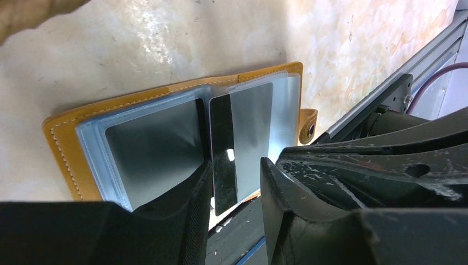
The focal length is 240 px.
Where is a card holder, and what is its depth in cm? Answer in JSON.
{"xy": [132, 142], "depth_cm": 11.9}
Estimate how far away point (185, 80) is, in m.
0.14
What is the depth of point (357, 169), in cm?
12.6
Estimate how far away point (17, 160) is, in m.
0.10
